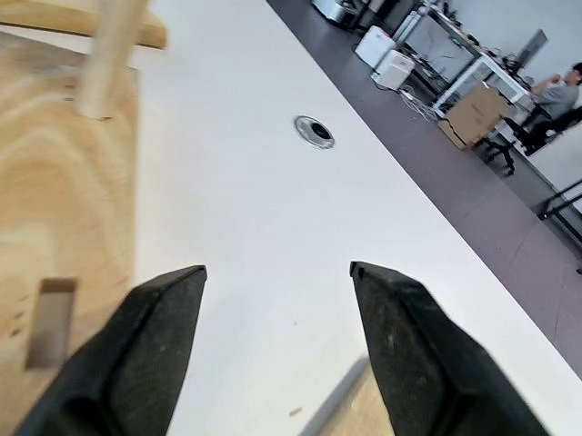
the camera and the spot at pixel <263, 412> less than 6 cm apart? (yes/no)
No.
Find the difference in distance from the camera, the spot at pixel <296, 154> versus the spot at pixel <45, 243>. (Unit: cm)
Around 16.1 cm.
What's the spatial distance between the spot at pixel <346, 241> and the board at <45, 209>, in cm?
Around 20.3 cm.
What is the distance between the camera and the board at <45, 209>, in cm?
Around 12.9 cm.
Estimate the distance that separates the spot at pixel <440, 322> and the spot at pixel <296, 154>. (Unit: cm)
Around 24.5 cm.
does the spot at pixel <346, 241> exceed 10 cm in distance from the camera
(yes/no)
Yes.
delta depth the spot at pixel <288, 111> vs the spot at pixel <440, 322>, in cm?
Around 25.8 cm.
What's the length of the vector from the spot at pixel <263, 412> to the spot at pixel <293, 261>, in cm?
Around 9.8 cm.
